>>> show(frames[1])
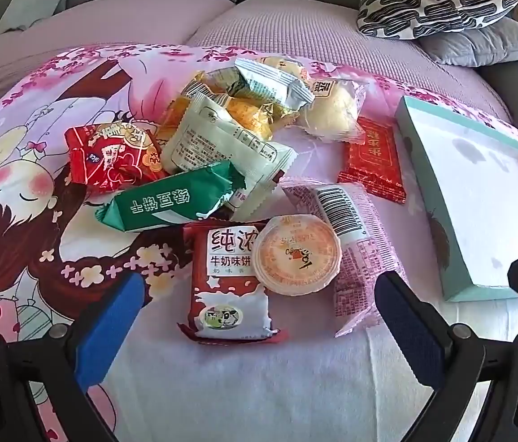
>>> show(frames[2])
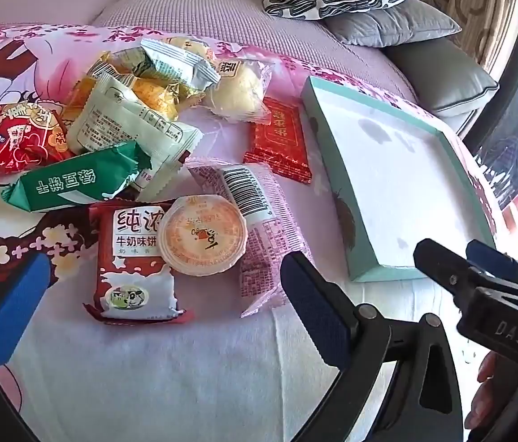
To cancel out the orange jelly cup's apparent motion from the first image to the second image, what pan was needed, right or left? left
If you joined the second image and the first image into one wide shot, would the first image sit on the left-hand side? yes
